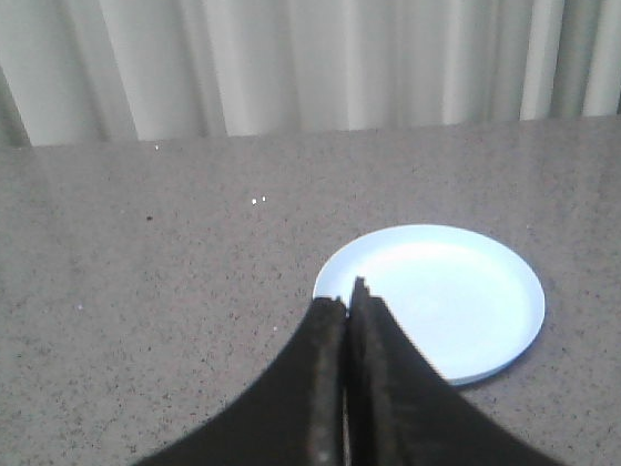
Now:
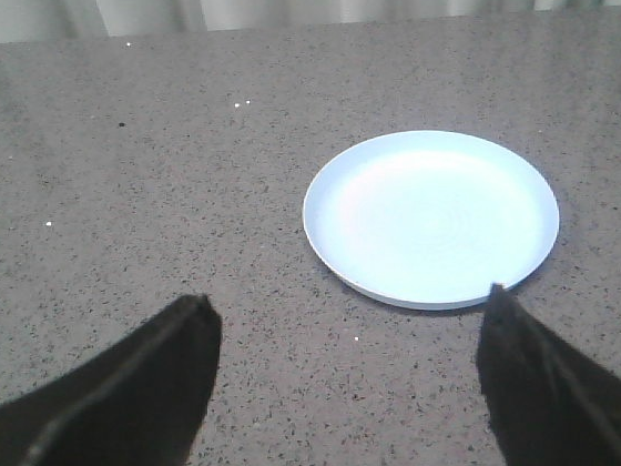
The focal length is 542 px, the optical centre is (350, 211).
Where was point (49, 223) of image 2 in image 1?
[80, 306]
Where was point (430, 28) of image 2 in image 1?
[428, 134]
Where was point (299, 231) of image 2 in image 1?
hidden
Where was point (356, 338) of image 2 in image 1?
hidden
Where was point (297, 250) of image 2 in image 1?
hidden
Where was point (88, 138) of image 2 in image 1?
[118, 230]
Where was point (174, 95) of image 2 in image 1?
[197, 192]
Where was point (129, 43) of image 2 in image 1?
[157, 147]
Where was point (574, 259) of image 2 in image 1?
[561, 341]
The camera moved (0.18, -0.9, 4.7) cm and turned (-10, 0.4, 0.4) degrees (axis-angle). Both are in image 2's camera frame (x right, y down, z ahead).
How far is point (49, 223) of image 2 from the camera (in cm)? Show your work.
In image 1: (80, 306)
Lens distortion: small
Without the rotation = (80, 306) rotated by (10, -0.4, -0.4) degrees = (80, 212)
Shift in x = 80 - 49 = 31 px
Pixels from centre = 80 - 350 = -270 px
Depth = (focal length * move right - pixels from centre * move ahead) / shift = (542 * 0.18 - (-270) * 4.7) / 31 = (97.56 - (-1269)) / 31 = 1366.56 / 31 = 44.1 cm
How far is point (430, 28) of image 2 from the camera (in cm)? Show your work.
In image 1: (428, 134)
Lens distortion: small
Without the rotation = (428, 134) rotated by (10, -0.4, -0.4) degrees = (426, 34)
Shift in y = 34 - 28 = 6 px, too small to triangulate
Estimated depth: about 65.8 cm
